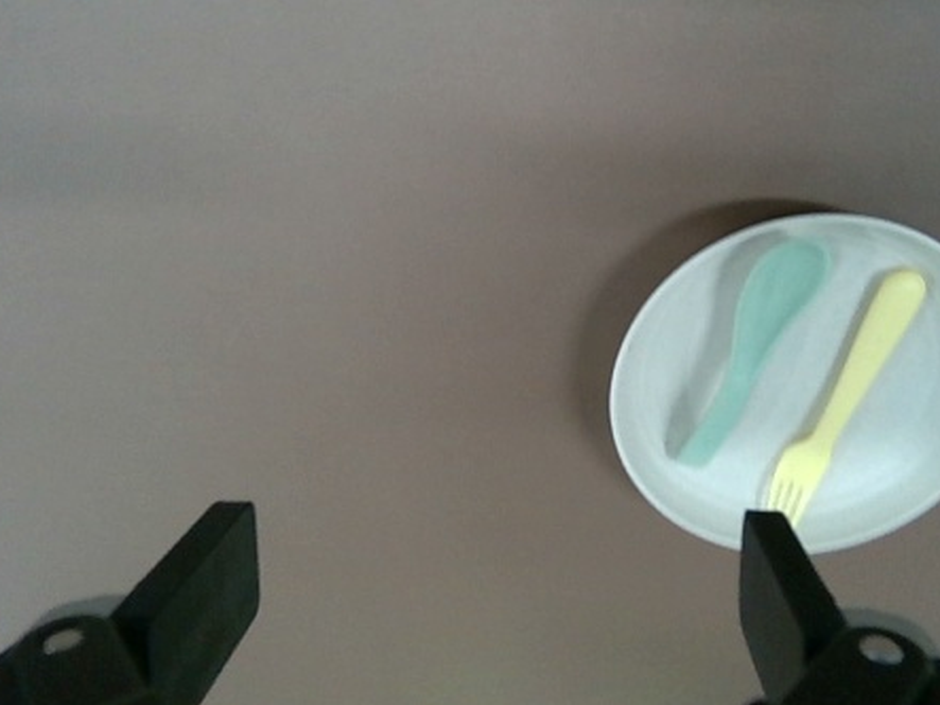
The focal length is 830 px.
1. How far sideways must you move the gripper to be aligned with the plate at 924,425?
right by 210 mm
2. Is the fork at 896,300 rightward of where the gripper currently is? Answer yes or no.
yes
3. Robot self-check: advance 100 mm in gripper direction; still short of the plate at 924,425? Answer yes or no.
yes
